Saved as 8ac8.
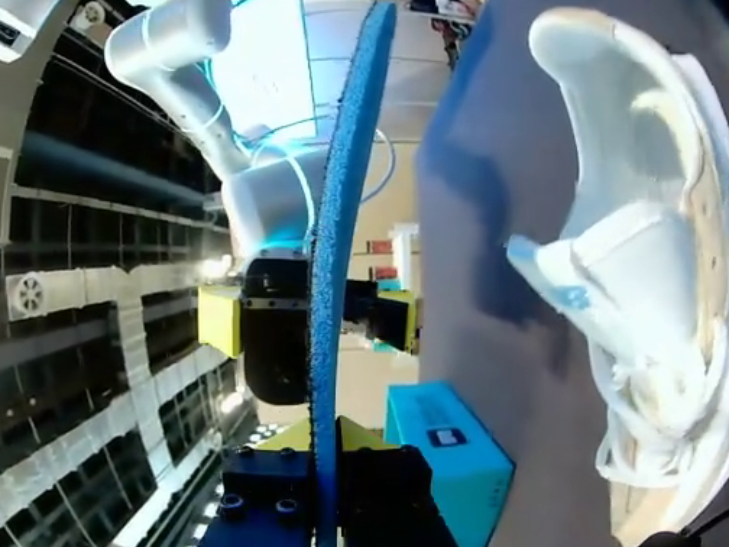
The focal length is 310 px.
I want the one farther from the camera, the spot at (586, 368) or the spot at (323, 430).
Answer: the spot at (586, 368)
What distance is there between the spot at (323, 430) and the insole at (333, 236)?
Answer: Straight line: 4.7 cm.
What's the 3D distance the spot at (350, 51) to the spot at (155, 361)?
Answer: Around 574.5 cm, point to point.
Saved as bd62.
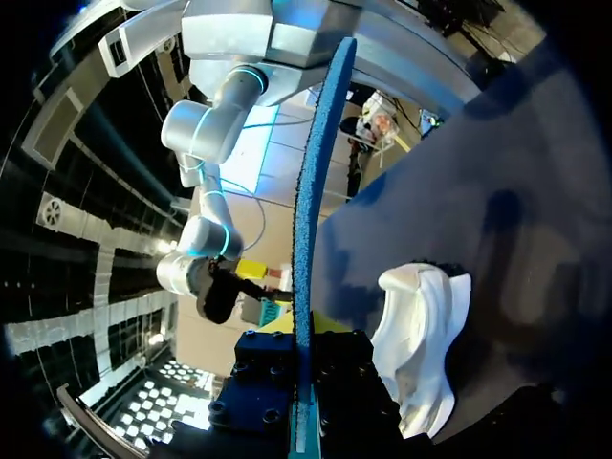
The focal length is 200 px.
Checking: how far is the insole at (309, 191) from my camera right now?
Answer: It's roughly 6.6 cm from the lens.
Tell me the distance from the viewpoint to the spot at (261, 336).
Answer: I'd estimate 7.7 cm.
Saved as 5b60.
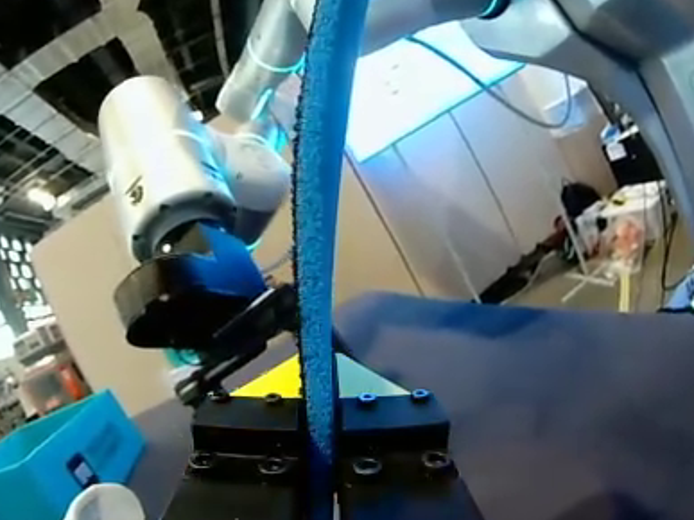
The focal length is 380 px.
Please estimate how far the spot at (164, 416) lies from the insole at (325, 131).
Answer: I get 93.4 cm.
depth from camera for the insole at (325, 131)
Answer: I'd estimate 6.2 cm.
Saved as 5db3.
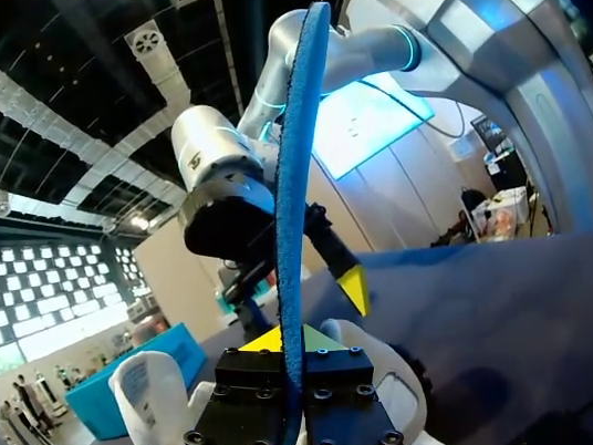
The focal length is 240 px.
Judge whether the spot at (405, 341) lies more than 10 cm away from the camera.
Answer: Yes.
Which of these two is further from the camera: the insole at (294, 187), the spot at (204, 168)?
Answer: The spot at (204, 168) is farther.
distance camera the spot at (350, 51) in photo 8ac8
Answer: 201.2 cm.
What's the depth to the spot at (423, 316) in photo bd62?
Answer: Its depth is about 17.1 cm.
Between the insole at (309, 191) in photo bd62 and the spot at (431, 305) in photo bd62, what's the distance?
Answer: Roughly 18.9 cm.
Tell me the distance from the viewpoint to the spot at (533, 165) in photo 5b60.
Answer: It's about 247.7 cm away.
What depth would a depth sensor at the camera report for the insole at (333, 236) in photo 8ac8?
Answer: The depth is 6.7 cm.
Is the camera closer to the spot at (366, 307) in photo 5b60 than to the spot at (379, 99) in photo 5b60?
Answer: Yes.
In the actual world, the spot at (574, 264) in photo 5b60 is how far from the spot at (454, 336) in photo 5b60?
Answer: Just about 209.2 cm.
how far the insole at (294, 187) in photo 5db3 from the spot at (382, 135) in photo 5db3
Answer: Close to 191.5 cm.
